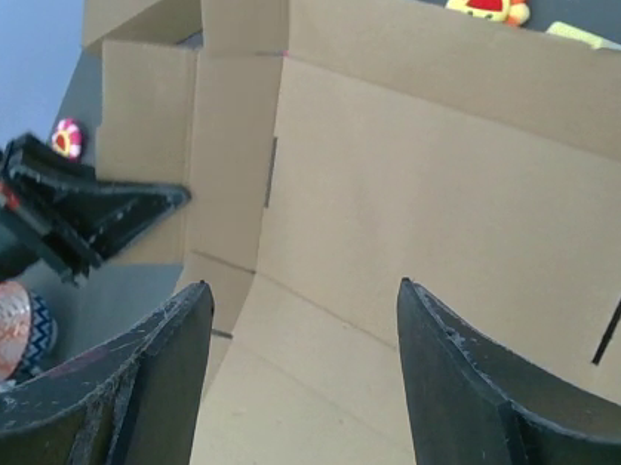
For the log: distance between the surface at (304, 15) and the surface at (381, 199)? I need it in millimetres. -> 132mm.
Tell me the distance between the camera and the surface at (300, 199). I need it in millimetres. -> 443mm.
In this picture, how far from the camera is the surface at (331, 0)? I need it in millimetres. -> 352mm.
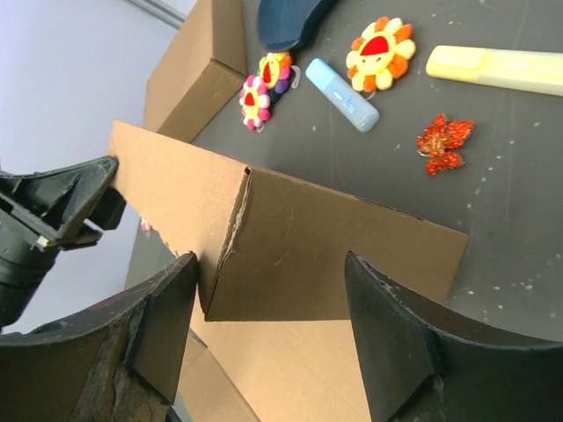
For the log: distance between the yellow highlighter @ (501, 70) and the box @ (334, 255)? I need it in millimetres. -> 180mm.
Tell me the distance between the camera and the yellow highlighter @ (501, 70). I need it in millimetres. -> 225mm.
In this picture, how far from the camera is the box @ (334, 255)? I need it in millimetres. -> 155mm.
